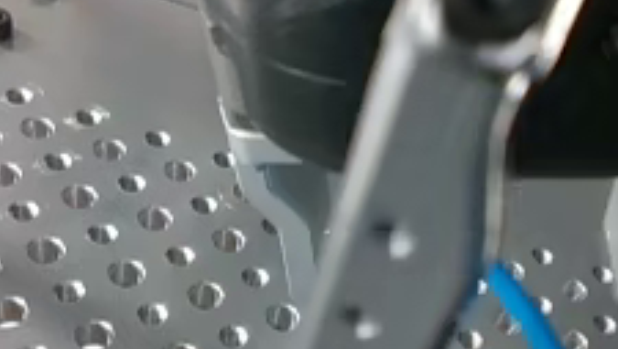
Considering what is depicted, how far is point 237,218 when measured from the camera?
0.772 feet

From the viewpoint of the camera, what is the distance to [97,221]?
0.226 meters

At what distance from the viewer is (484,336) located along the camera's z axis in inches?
8.70

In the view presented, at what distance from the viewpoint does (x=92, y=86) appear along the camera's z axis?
0.263 m

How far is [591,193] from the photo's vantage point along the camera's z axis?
0.273 meters

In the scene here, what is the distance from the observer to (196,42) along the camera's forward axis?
0.946 ft

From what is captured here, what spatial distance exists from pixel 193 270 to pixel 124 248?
0.060 feet

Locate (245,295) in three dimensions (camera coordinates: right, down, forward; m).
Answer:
(-0.016, 0.031, 0.217)

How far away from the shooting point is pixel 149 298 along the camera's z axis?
0.692 ft

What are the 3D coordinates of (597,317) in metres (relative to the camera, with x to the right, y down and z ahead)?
(0.084, 0.042, 0.234)

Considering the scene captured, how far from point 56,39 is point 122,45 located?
1.9cm

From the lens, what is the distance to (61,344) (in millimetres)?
197

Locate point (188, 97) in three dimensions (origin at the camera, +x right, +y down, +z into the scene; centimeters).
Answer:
(-3.7, -2.4, 26.8)

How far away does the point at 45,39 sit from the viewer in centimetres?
27.4

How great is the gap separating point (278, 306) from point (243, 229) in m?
0.027

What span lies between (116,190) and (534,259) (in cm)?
12.2

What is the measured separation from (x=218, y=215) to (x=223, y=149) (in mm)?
27

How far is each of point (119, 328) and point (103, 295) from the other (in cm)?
1.0
